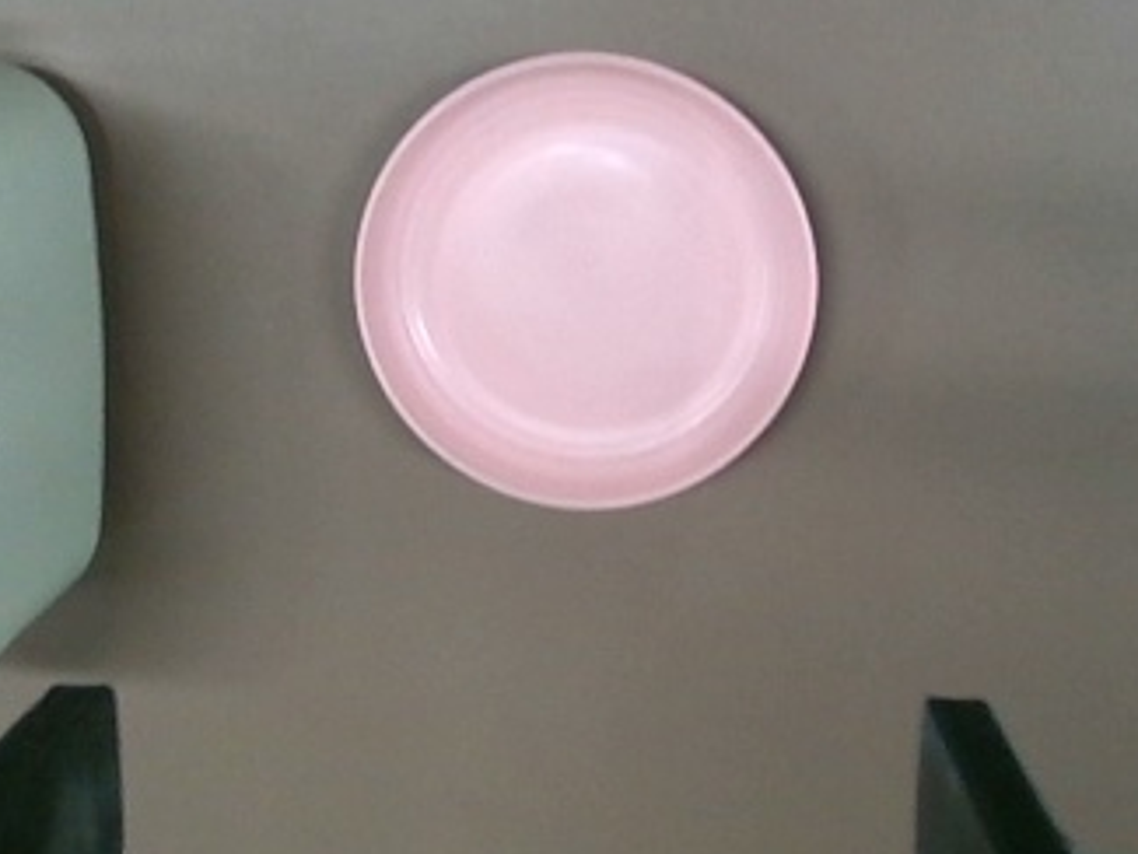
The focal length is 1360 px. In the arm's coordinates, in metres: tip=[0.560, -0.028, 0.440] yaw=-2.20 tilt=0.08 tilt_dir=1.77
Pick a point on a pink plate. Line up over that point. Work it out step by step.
Pink plate: at (583, 260)
Spot straight below the gripper: (639, 253)
Offset right in the picture ≈ -0.025 m
Offset up in the picture ≈ -0.003 m
Picture right, in the arm's axes = (cos(yaw), sin(yaw)) = (cos(-2.20), sin(-2.20)) = (-0.589, -0.808)
Picture up, in the arm's axes = (-sin(yaw), cos(yaw)) = (0.808, -0.589)
Move = offset right · picture right + offset up · picture up = -0.025 · (-0.589, -0.808) + (-0.003) · (0.808, -0.589) = (0.012, 0.022) m
Goal = tip + move = (0.560, -0.028) + (0.012, 0.022) = (0.572, -0.006) m
Length of the move = √(0.012² + 0.022²) = 0.025 m
Lined up already (within 0.02 m)? 0.025 ≥ 0.02, so no
